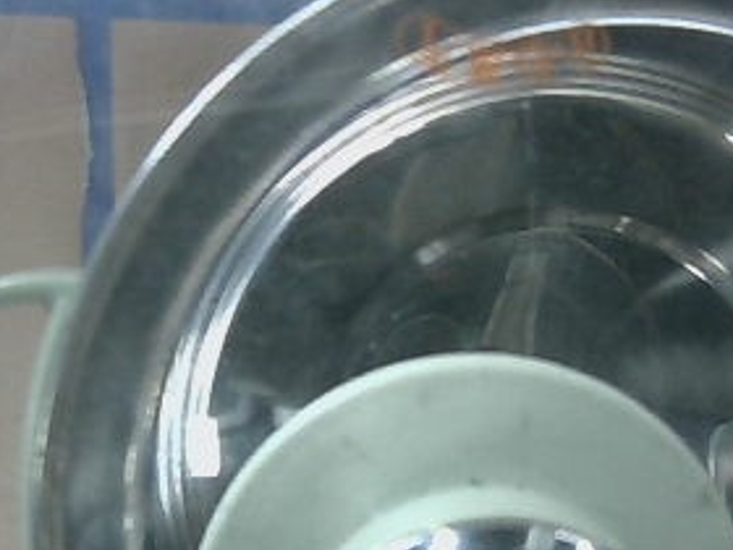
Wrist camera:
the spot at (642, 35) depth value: 7.6 inches
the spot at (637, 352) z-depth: 7.9 inches
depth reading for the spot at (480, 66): 7.6 inches
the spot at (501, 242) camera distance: 7.7 inches
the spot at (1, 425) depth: 15.1 inches
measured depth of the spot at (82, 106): 14.5 inches
